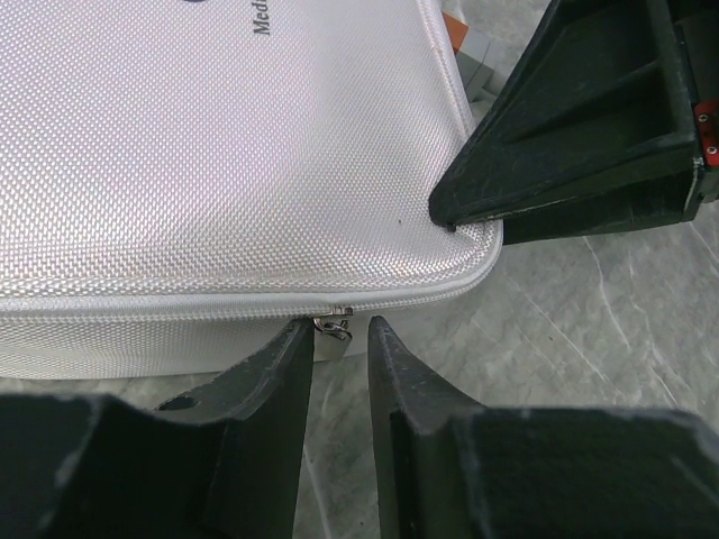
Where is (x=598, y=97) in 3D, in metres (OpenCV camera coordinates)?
(0.069, -0.050, 0.125)

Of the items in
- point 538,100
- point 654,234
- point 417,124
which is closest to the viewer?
point 538,100

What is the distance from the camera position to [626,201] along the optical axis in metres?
0.164

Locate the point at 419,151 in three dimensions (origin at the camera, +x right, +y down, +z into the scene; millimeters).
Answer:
(23, -46, 166)

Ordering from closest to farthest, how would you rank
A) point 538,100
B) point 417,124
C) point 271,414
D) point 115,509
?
point 115,509 < point 271,414 < point 538,100 < point 417,124

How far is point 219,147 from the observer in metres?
0.137

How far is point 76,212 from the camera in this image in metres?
0.116

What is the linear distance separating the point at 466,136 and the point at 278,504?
14.9 centimetres

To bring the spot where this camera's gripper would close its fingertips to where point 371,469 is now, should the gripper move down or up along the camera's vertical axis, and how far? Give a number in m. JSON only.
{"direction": "down", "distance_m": 0.073}

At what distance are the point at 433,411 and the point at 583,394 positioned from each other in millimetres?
221

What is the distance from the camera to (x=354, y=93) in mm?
166

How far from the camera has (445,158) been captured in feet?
0.553

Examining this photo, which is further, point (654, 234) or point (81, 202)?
point (654, 234)

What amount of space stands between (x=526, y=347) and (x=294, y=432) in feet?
0.599

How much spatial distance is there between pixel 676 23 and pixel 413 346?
167 millimetres

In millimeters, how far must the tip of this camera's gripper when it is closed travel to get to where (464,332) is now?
118

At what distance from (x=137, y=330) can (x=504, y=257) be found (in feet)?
0.718

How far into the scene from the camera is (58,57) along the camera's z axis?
133 mm

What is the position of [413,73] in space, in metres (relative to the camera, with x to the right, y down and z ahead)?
(0.024, -0.084, 0.184)

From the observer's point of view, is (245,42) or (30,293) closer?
(30,293)

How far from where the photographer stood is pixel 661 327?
296mm

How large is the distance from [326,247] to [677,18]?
12.6 centimetres

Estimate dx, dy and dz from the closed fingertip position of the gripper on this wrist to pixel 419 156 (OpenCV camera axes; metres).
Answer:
(0.029, -0.061, 0.015)

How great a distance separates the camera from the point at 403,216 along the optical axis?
0.151m

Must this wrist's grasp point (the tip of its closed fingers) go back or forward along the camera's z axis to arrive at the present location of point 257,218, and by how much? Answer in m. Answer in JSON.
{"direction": "back", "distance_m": 0.018}

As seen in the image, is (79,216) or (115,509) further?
(79,216)

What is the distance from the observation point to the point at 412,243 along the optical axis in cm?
14.7
